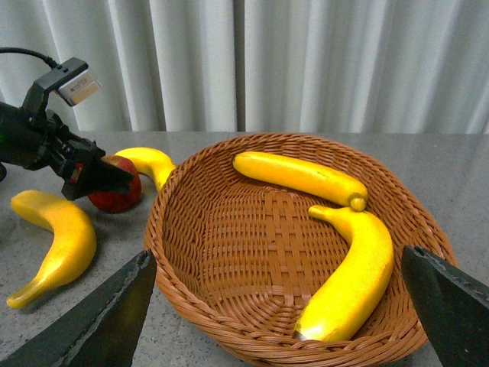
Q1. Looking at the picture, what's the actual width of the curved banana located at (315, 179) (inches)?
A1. about 1.5 inches

